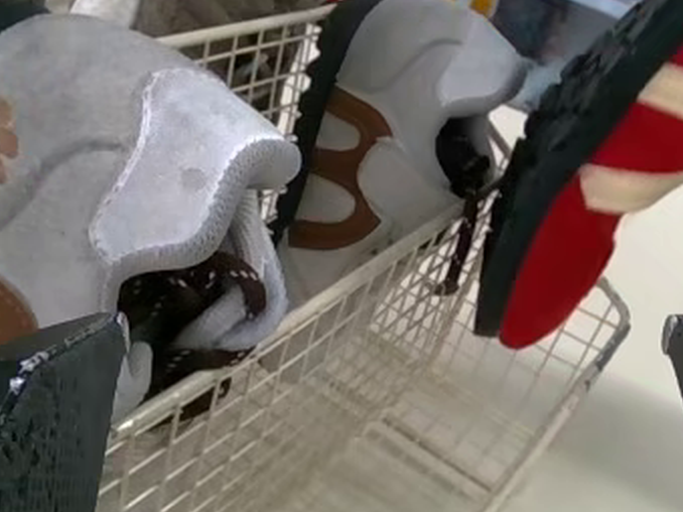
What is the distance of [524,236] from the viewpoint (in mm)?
238

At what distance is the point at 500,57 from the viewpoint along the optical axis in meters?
0.277

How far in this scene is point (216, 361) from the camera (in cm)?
18.5

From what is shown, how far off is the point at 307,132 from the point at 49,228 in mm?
151

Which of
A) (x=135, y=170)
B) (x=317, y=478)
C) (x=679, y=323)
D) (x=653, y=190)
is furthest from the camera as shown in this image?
(x=317, y=478)

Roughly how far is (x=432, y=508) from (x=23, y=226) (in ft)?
0.839

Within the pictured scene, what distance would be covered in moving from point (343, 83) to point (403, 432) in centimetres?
18.4

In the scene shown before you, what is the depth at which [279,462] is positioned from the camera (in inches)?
12.45

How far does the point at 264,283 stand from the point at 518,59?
0.482ft

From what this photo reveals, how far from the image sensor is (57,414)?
0.258ft

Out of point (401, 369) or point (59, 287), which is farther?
point (401, 369)

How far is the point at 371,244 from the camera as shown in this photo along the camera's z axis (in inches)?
11.71

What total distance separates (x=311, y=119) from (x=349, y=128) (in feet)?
0.048

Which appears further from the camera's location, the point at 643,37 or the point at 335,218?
the point at 335,218

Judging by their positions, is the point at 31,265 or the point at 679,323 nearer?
the point at 679,323

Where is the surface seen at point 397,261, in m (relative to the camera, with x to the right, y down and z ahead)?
(0.018, 0.002, 0.251)

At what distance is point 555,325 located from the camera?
0.258 metres

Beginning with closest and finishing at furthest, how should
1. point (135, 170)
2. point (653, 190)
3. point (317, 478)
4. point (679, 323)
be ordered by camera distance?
point (679, 323) → point (135, 170) → point (653, 190) → point (317, 478)

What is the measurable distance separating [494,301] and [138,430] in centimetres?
12.8

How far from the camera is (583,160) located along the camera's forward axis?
220 mm

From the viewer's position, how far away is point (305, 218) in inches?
12.10

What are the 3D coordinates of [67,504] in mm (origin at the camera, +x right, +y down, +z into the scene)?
(-28, 26, 80)

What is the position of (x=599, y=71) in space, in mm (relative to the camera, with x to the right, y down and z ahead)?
(71, -50, 220)
